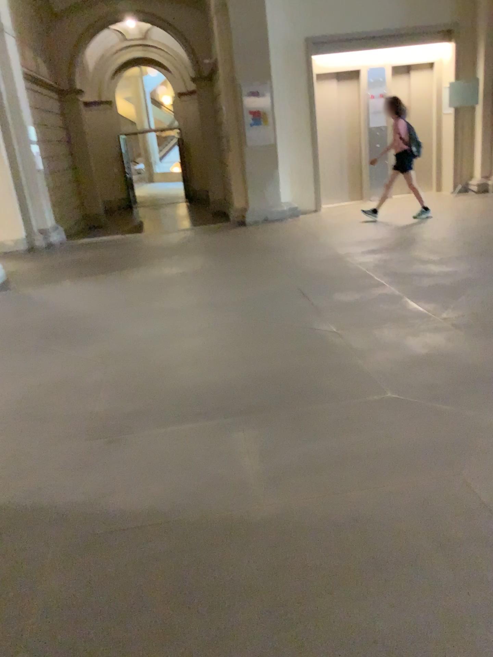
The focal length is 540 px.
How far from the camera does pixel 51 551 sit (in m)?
2.00

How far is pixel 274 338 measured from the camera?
3.82m

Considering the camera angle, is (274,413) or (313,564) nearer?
(313,564)

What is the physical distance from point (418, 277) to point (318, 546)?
3.44m

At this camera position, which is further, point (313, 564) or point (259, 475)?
point (259, 475)

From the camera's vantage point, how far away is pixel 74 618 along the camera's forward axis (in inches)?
66.8

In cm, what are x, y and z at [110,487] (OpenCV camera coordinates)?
(-58, 71, 233)

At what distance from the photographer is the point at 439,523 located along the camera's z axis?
6.29 feet

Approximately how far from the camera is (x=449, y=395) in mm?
2785

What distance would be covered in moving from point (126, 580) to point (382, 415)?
142 centimetres

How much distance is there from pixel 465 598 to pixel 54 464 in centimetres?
181

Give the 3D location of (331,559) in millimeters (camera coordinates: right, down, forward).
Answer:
(287, 797, 1820)

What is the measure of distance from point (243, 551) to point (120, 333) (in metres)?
2.65

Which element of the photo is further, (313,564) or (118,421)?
(118,421)

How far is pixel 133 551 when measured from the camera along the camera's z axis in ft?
6.41

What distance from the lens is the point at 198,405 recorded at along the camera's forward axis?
118 inches

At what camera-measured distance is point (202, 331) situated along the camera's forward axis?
413cm

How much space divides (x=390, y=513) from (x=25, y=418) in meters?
2.04

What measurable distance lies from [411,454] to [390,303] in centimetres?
212

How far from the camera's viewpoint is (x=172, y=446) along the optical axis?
8.55 ft

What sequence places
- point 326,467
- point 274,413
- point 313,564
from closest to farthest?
1. point 313,564
2. point 326,467
3. point 274,413

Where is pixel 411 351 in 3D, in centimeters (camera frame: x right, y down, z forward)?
(102, 19, 335)

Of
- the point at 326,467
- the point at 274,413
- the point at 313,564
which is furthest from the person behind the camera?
the point at 274,413
